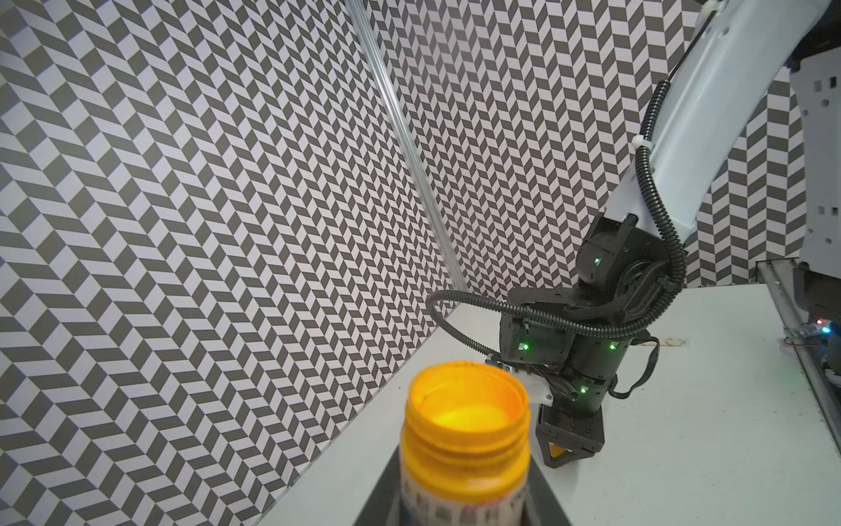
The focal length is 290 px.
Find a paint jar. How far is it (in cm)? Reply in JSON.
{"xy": [465, 455], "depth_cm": 6.3}
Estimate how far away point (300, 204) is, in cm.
59.8
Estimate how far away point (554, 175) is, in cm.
66.9
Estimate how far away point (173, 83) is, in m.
0.461
